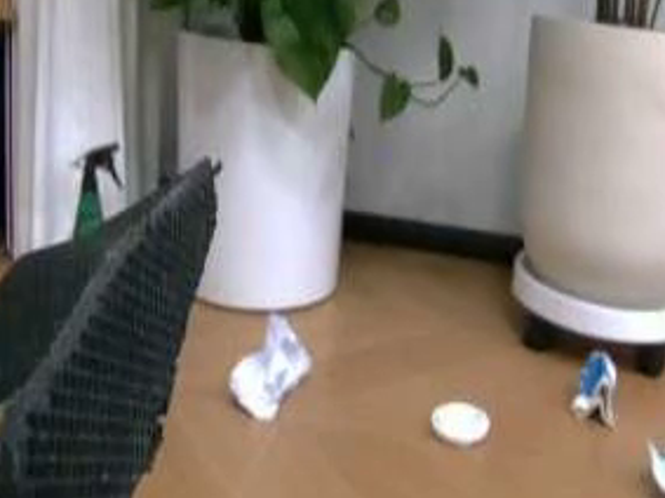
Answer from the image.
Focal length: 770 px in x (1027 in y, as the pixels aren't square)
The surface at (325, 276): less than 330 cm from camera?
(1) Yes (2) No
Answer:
1
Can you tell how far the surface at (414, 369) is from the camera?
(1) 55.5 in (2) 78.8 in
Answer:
1
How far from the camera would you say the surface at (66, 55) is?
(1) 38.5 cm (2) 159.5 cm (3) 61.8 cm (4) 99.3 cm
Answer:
2
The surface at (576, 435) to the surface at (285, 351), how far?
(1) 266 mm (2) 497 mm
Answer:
2
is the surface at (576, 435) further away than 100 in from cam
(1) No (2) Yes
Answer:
1
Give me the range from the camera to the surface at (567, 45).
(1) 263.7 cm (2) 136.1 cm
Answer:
2
